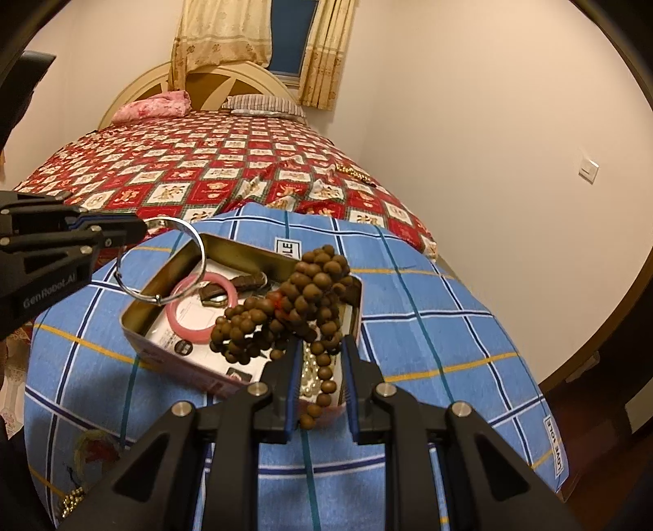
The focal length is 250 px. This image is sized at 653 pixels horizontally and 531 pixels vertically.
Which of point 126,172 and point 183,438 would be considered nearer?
point 183,438

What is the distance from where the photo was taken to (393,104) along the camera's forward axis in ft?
4.305

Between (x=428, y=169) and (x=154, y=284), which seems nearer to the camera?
(x=154, y=284)

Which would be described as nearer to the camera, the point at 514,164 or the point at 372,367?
the point at 372,367

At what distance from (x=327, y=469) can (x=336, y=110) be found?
1.944m

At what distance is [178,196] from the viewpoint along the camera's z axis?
354 mm

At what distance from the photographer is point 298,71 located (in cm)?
133.5

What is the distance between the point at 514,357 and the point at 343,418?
22.4 cm

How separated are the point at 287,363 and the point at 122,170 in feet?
2.126

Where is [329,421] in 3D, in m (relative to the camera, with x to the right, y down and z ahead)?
(0.007, 0.100, 0.155)

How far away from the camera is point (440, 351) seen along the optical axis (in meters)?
0.223

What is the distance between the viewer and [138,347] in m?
0.145

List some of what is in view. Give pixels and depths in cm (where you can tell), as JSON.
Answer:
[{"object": "open tin box", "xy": [163, 282], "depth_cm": 19.4}, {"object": "pink bangle", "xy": [192, 325]}, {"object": "silver bangle", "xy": [196, 239]}]

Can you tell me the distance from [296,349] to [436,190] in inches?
47.95

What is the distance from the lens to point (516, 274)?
693 mm

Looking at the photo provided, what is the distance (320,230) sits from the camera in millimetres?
329

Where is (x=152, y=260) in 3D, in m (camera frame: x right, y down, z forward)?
(-0.183, -0.020, 0.232)

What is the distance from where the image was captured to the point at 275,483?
0.121 metres
